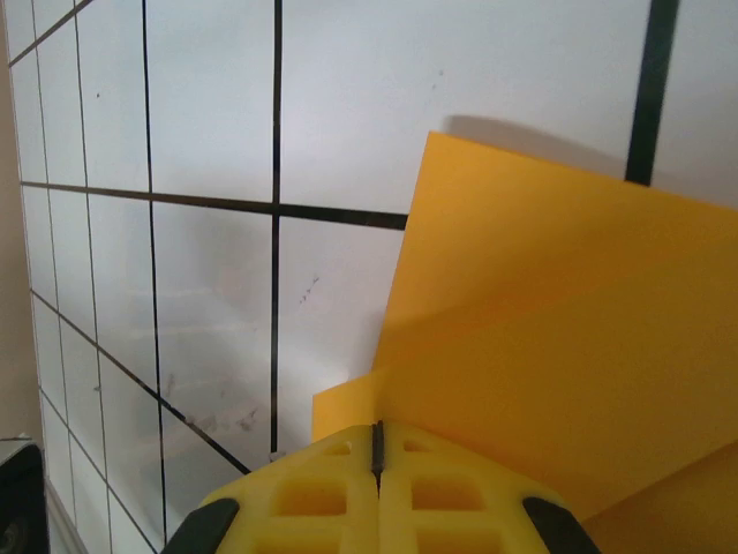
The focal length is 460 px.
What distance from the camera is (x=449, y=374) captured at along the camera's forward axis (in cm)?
7.9

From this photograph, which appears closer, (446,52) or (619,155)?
(619,155)

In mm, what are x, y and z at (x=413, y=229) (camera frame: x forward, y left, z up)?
(102, -10, 12)

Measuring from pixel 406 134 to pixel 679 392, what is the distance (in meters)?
0.07

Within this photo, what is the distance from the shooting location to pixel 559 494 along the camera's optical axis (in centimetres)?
7.0

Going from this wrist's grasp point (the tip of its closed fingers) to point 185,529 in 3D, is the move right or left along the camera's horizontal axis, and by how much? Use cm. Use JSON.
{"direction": "left", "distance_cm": 2.6}

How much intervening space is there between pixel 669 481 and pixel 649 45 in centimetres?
6.7

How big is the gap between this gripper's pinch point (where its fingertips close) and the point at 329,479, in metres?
0.03

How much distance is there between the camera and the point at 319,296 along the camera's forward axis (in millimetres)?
132

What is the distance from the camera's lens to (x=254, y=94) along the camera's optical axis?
144 millimetres

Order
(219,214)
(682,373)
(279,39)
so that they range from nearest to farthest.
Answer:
1. (682,373)
2. (279,39)
3. (219,214)

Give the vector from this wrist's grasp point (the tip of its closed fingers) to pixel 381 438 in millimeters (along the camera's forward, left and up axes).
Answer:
(-11, 0, 6)

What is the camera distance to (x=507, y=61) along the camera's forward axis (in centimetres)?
8.6

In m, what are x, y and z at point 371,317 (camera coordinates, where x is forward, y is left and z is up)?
(0.118, -0.001, -0.009)

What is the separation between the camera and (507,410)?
0.07m

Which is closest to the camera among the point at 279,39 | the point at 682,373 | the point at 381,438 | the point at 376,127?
the point at 682,373

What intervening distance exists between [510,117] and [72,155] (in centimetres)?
30.7

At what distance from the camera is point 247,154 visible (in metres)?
0.15

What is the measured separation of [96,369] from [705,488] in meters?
0.34

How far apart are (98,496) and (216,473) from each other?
0.21m

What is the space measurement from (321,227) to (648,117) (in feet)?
0.27

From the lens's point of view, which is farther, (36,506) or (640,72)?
(36,506)

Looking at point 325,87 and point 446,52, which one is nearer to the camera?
point 446,52

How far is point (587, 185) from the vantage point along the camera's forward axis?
0.07 meters

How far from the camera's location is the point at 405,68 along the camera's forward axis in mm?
102

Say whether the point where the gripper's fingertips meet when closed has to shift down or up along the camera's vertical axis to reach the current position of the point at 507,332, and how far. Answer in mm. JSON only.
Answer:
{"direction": "up", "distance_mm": 26}

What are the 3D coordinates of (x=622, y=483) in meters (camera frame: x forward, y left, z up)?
(0.067, -0.038, -0.030)
